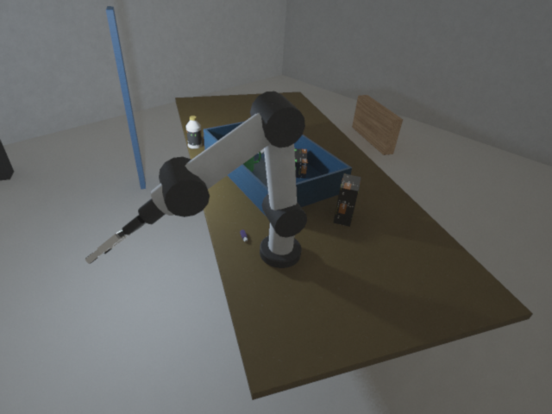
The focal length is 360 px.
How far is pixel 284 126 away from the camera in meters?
0.871

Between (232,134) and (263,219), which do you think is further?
(263,219)

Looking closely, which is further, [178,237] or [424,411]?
[178,237]

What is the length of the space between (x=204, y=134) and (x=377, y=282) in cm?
104.5

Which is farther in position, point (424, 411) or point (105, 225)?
point (105, 225)

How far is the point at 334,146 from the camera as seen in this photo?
6.254ft

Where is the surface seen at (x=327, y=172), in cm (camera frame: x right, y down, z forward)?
(23.1, -15.8, 162.0)

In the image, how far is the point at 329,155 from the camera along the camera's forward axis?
157.2 centimetres

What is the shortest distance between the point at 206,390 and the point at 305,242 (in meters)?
0.888

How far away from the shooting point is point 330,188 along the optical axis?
4.865 feet

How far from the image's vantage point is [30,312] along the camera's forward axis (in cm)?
189.3

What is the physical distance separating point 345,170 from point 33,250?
2.015 m

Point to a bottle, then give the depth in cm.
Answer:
(194, 133), 174.4 cm

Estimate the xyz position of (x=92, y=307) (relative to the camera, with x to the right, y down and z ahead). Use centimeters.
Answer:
(-99.1, 54.3, 194.2)

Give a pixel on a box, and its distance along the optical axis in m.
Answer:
[300, 162], 1.572 m

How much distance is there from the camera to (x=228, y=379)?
1.671 meters

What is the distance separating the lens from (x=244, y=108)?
7.412ft

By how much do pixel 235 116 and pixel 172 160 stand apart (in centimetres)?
133.1

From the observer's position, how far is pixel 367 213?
1.439 m
